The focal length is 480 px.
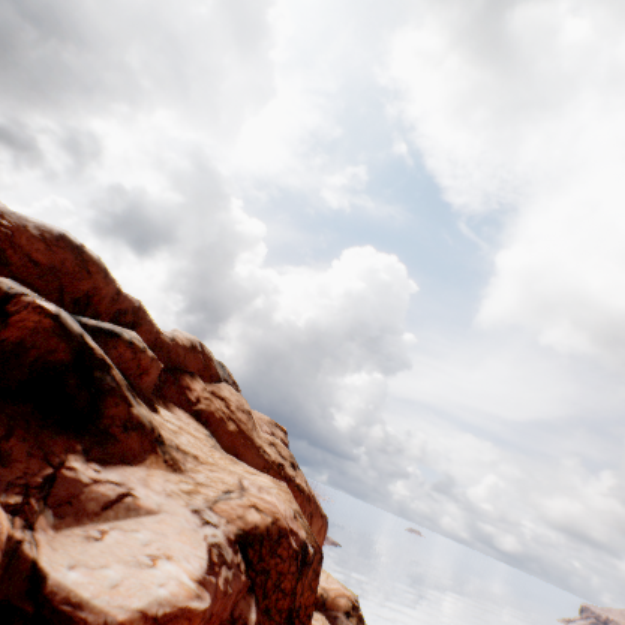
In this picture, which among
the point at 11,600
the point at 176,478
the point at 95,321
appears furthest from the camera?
the point at 95,321

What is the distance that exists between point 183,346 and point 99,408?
14214mm

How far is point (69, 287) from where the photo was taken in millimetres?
24637

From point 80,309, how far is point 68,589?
15954 mm

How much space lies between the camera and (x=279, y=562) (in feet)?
62.8

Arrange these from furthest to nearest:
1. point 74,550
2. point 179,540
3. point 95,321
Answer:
point 95,321 → point 179,540 → point 74,550

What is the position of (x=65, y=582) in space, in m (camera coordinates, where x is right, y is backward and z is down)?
(-6.81, -12.60, 7.44)

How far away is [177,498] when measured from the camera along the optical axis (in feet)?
61.3

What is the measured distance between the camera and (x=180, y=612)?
13.0 m

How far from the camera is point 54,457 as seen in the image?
1613cm

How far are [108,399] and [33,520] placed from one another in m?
6.61

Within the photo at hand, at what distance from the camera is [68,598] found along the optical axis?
12280mm

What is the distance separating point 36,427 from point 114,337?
7453 millimetres

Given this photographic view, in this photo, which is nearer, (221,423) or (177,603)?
(177,603)

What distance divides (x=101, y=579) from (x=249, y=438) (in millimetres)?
22364

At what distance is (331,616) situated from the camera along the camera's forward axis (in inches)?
1616

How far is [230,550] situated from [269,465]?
17.9 metres

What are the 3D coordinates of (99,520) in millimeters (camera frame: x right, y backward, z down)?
(-7194, -15611, 7067)

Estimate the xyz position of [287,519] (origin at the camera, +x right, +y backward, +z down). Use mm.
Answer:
(-1232, -21952, 9771)

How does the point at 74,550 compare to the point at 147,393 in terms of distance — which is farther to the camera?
the point at 147,393

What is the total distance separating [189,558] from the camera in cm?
1515

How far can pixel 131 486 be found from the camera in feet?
57.2
